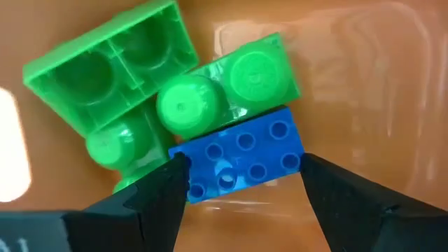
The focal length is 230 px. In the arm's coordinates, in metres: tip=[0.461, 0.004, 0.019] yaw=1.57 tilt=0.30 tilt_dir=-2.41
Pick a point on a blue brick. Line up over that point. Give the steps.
Blue brick: pixel (241, 157)
Spot straight below the gripper: (247, 167)
Offset right in the picture: about -0.001 m
Offset up in the picture: about 0.007 m
Picture right, in the arm's axes = (cos(yaw), sin(yaw)) = (cos(1.57), sin(1.57)) = (0.001, 1.000)
Picture up, in the arm's axes = (-sin(yaw), cos(yaw)) = (-1.000, 0.001)
Move = offset right * picture right + offset up * picture up = -0.001 * (0.001, 1.000) + 0.007 * (-1.000, 0.001) = (-0.007, -0.001) m
New position = tip + move = (0.461, 0.004) + (-0.007, -0.001) = (0.454, 0.003) m
Distance to move = sqrt((-0.007)^2 + (-0.001)^2) = 0.007 m
Lined up before moving (within 0.02 m)? 0.007 < 0.02, so yes
